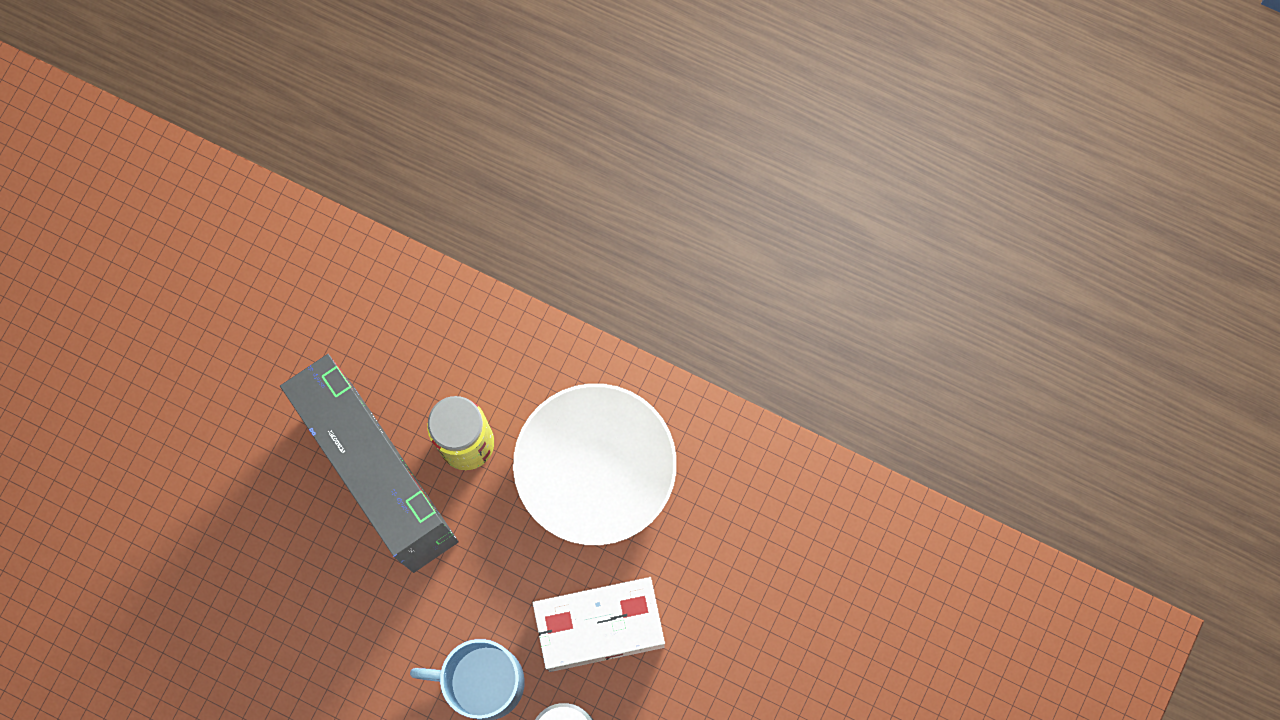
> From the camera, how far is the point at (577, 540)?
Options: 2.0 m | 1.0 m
2.0 m
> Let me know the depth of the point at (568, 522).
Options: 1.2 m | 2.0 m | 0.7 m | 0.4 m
2.0 m
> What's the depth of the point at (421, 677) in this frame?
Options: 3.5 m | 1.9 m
1.9 m
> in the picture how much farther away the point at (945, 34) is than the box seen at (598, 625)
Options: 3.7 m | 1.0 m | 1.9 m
1.0 m
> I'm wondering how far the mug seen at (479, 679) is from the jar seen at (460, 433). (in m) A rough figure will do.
0.3 m
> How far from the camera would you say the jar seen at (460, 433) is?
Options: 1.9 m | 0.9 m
1.9 m
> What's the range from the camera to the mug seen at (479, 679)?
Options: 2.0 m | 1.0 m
2.0 m
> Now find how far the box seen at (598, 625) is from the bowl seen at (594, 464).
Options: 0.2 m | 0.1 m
0.2 m
